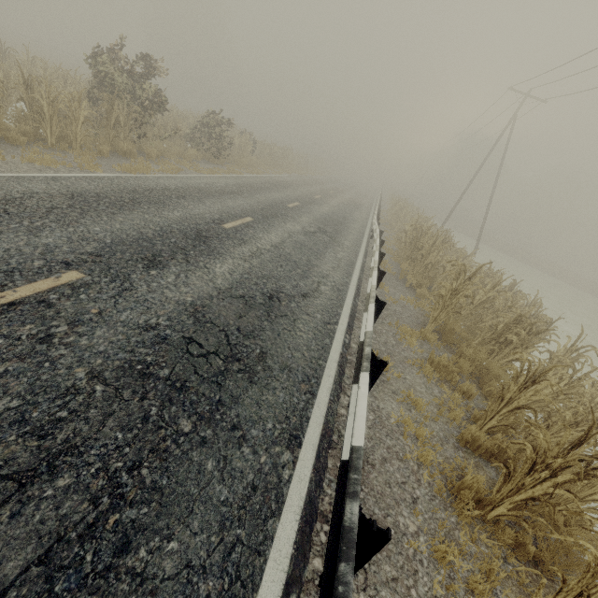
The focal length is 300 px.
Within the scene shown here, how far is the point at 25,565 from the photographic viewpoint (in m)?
1.72

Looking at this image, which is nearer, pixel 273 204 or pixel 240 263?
pixel 240 263

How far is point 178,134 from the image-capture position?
16.0 metres

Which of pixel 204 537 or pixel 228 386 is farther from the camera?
pixel 228 386

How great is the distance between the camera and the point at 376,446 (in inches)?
149

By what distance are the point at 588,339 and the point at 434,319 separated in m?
17.2

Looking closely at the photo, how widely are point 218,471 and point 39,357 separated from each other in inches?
77.8

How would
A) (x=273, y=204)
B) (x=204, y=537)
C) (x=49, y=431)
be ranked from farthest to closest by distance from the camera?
(x=273, y=204), (x=49, y=431), (x=204, y=537)

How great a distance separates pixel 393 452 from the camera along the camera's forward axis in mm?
3797

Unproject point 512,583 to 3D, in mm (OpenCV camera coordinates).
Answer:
(2105, 2805, 2947)

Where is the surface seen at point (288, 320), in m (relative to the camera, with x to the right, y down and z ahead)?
(-0.18, 0.37, 5.10)

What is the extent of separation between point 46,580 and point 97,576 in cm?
26

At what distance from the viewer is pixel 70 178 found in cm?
688

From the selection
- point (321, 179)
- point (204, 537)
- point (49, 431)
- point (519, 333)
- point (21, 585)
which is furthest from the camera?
point (321, 179)

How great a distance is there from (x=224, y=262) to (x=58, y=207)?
3.04 metres

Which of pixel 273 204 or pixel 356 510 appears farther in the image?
pixel 273 204

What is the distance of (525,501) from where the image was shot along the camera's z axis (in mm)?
3139

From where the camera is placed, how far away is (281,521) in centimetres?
249

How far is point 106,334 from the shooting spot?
331 centimetres

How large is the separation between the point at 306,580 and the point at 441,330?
6856 mm

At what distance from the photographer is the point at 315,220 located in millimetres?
12492
